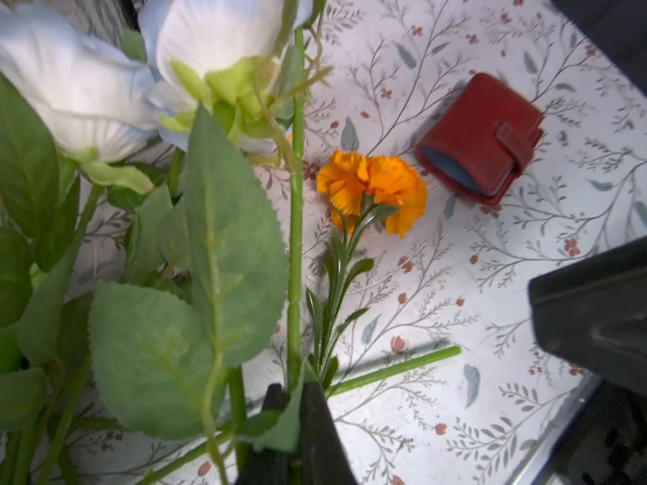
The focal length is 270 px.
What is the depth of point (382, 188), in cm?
17.5
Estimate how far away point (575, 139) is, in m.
0.265
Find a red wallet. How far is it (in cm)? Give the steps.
Pixel: (480, 134)
Edges: (447, 187), (519, 94)
Apparent size = sqrt((519 - 447)^2 + (187 - 94)^2) = 118 px
Physical size ≈ 10.1 cm
Distance = focal length * physical size / apparent size = 270 * 10.1 / 118 = 23.1 cm
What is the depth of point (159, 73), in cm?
10.6
